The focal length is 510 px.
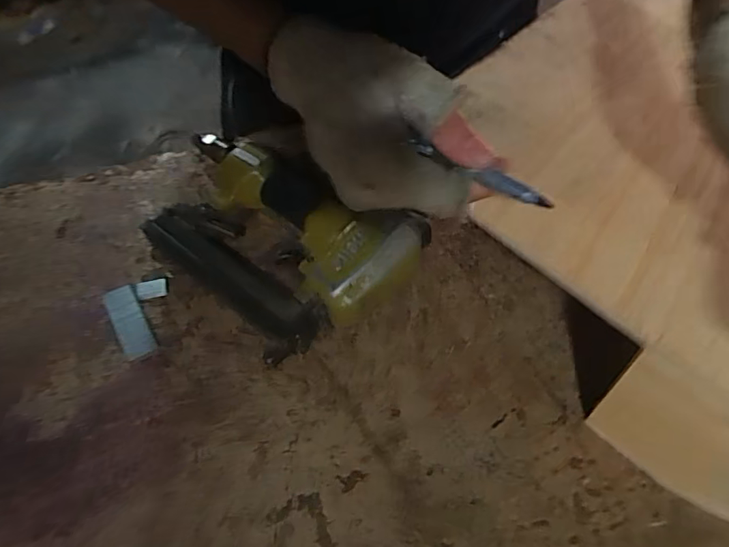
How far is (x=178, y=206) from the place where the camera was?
47.6 centimetres

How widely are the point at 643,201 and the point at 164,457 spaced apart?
0.36 metres

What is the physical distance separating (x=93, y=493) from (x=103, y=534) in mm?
28

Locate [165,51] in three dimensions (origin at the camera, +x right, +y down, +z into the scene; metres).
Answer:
(-0.738, -0.822, 1.914)

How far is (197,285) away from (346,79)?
240 millimetres

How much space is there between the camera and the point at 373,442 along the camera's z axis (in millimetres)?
355

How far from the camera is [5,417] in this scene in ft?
1.22

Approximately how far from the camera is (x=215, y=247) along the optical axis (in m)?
0.44

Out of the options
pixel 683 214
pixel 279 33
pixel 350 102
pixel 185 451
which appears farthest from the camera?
pixel 185 451

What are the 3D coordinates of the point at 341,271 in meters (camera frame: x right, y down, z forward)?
(-0.017, -0.001, 0.377)

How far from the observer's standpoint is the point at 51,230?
471 mm

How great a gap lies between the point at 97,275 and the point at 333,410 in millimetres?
236

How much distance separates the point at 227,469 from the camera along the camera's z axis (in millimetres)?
352

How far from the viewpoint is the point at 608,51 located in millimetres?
423

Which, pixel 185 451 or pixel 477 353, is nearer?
pixel 185 451

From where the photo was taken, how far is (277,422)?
1.224 ft

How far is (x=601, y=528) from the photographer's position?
32.4cm

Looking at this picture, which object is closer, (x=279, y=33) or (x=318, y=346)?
(x=279, y=33)

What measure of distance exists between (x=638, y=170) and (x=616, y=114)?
0.189 ft

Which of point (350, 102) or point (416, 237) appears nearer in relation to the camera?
point (350, 102)

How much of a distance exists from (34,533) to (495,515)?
291 millimetres

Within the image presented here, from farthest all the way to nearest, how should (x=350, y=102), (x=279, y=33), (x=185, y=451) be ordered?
(x=185, y=451) → (x=279, y=33) → (x=350, y=102)

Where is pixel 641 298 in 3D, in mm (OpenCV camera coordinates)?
(154, 14, 283)
